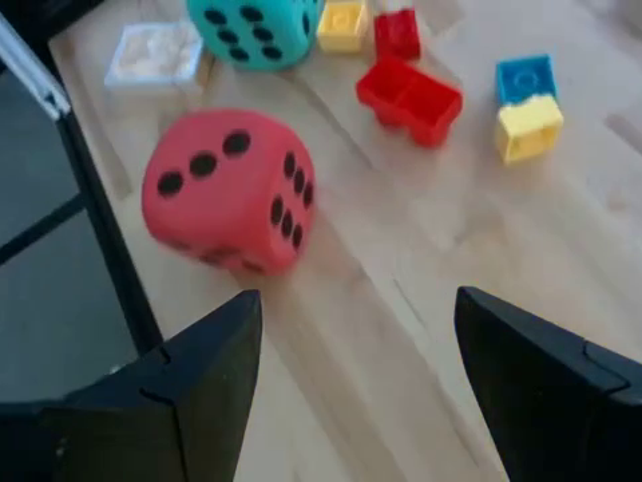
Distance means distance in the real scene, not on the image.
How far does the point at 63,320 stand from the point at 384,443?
1412 millimetres

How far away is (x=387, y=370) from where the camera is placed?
0.26 metres

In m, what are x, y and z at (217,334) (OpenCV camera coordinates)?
(-0.019, 0.017, 0.080)

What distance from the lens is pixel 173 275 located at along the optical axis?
0.32 metres

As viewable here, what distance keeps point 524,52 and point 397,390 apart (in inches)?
9.63

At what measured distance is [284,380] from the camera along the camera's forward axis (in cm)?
27.0

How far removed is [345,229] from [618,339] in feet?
0.55

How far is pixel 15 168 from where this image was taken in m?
1.66

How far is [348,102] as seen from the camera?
327mm

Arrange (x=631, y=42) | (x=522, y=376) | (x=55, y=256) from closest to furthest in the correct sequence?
(x=522, y=376) → (x=631, y=42) → (x=55, y=256)

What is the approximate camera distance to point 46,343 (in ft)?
4.46

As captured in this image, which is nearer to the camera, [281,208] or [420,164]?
[281,208]

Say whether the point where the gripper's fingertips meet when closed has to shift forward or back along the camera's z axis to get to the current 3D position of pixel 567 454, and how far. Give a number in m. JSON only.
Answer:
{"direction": "back", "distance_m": 0.043}

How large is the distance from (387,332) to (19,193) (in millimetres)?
1800

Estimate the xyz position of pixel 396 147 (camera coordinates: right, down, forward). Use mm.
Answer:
(53, -65, 303)

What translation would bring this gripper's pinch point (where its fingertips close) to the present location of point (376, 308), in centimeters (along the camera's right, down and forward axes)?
(2.2, 2.4, 16.0)

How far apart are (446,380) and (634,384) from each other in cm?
19.5

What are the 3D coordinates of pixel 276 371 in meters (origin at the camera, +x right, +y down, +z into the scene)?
(-0.028, 0.081, 0.273)

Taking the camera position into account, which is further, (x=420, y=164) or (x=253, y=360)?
(x=420, y=164)

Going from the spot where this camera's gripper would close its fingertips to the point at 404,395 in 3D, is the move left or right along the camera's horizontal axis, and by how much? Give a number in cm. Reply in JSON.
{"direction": "right", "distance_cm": 3.6}

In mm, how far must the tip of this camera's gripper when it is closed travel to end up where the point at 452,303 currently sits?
164

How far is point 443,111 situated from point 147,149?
0.24m

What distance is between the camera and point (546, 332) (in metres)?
0.08

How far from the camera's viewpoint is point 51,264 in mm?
1453

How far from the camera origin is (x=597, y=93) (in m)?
0.28

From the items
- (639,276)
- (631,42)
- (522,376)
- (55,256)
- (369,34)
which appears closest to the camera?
(522,376)
